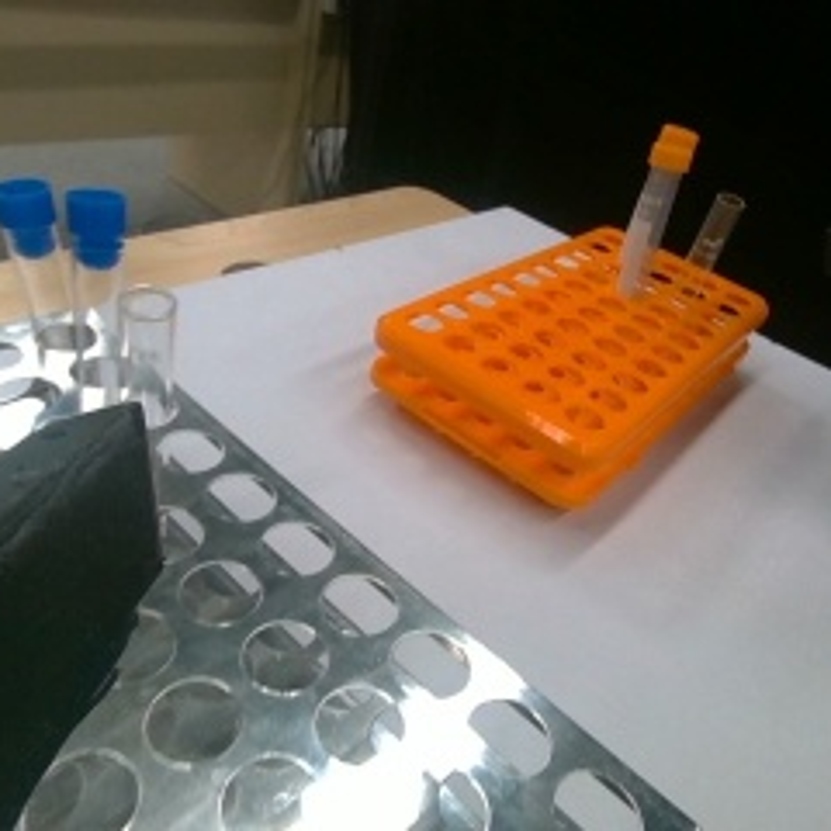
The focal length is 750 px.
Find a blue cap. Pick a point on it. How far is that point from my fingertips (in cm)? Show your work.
Where the fingertips would meet: at (512, 428), depth ≈ 11.2 cm
Blue cap: at (22, 195), depth ≈ 21.0 cm
Ahead = object depth − fingertip depth = 21.0 − 11.2 = 9.8 cm
Right of the fingertips ≈ -12.9 cm
Down from the fingertips ≈ -6.4 cm
Total distance = √(ahead² + right² + down²) = √(9.8² + (-12.9)² + (-6.4)²) = 17.4 cm
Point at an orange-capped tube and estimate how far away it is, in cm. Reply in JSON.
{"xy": [673, 147], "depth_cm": 39.9}
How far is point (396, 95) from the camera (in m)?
1.423
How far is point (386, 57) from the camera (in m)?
1.380
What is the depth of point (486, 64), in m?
1.378
